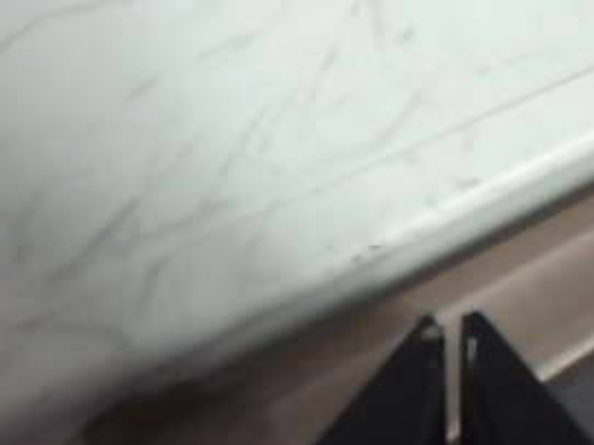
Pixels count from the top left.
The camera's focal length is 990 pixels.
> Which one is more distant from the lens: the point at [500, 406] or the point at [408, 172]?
The point at [408, 172].
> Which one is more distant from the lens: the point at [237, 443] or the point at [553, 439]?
The point at [237, 443].
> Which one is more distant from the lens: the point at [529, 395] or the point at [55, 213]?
The point at [55, 213].
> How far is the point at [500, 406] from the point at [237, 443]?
5.7 centimeters.
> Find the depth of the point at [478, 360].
10.4 centimeters.
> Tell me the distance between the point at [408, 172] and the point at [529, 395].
6.3 centimeters.
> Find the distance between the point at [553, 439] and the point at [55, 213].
8.0 centimeters.
